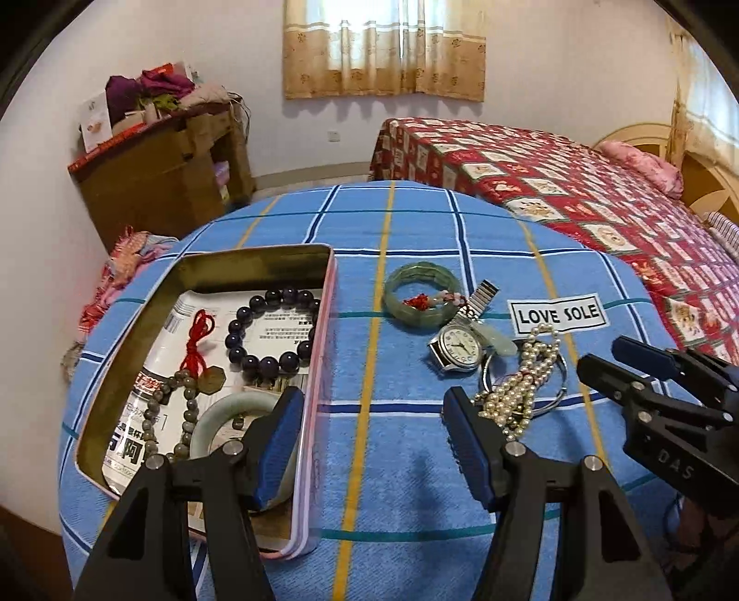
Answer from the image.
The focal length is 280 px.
I need the actual distance from the spot at pixel 486,308 to the spot at pixel 517,172, not the on-screen one.
a: 985 millimetres b: 220 millimetres c: 2084 millimetres d: 465 millimetres
Answer: d
Compute the depth of the spot at pixel 404,548 in camera coordinates.
a: 14 millimetres b: 54 millimetres c: 28 millimetres d: 105 millimetres
Answer: d
Could you tell me how far apart the spot at pixel 404,548 and the spot at pixel 315,136 really are?
a: 3550 millimetres b: 2273 millimetres c: 1455 millimetres d: 5544 millimetres
Answer: b
Less than 1000 millimetres from the camera: is that where the spot at pixel 517,172 is?
a: No b: Yes
Answer: b
What's the distance from my viewpoint to the spot at pixel 407,261?
a: 259 millimetres b: 393 millimetres
Answer: a
In this picture, how far from the camera is the spot at pixel 315,136?
a: 1194 millimetres b: 1776 millimetres c: 2643 millimetres
Answer: b
Along the viewing direction, how far away is the spot at pixel 486,308?
a: 436 millimetres b: 218 millimetres
Answer: b
Range to the spot at pixel 286,340?
a: 201 millimetres b: 442 millimetres c: 972 millimetres d: 91 millimetres
Answer: a
